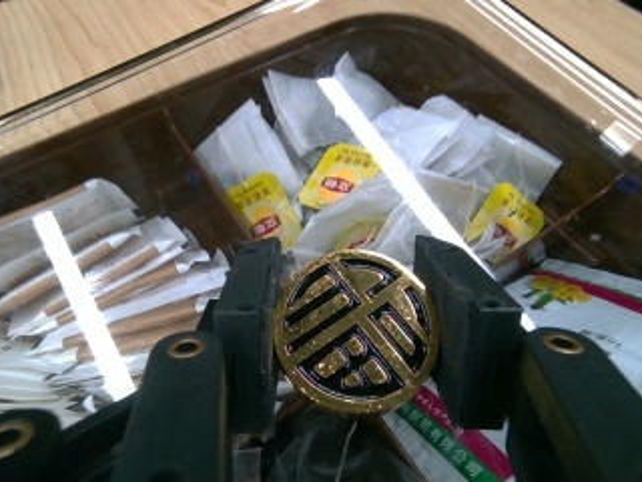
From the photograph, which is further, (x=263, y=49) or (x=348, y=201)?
(x=263, y=49)

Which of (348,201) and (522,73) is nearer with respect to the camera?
(348,201)

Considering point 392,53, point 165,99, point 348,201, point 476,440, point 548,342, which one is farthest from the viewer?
point 392,53

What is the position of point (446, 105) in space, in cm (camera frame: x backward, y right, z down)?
(-18.7, 5.3, -5.8)

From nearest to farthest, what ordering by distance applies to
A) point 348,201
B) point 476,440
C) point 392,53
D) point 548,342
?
point 548,342 → point 476,440 → point 348,201 → point 392,53

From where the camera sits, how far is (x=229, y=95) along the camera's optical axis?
186mm

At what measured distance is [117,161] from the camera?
17.5 cm

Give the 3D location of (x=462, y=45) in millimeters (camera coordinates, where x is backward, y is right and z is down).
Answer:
(-191, 62, -85)

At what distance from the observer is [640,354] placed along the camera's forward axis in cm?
13.7

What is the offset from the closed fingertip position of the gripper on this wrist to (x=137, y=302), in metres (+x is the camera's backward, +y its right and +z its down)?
(-0.037, -0.070, 0.015)

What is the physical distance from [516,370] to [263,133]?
0.14m

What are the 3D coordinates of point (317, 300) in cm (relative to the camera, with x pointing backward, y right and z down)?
(-8.8, -0.1, 1.2)

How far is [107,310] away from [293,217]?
75mm

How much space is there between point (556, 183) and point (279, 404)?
142 mm

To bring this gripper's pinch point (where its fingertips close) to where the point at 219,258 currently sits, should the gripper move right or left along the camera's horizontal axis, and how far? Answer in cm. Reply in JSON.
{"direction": "left", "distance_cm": 4.5}

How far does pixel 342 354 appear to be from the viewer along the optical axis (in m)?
0.08

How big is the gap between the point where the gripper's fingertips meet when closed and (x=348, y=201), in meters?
0.04

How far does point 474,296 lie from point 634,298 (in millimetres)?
117

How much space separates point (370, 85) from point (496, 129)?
0.06 m

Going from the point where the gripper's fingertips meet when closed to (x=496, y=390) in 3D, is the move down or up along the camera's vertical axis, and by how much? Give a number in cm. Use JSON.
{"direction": "down", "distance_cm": 1.9}

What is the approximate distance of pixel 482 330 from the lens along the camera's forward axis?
72 mm

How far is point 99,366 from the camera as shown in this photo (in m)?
0.13

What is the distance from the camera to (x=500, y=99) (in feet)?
0.61

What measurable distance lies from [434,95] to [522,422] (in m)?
0.17

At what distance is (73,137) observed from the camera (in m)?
0.16

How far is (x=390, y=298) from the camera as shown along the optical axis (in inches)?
3.45

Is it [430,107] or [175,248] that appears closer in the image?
[175,248]
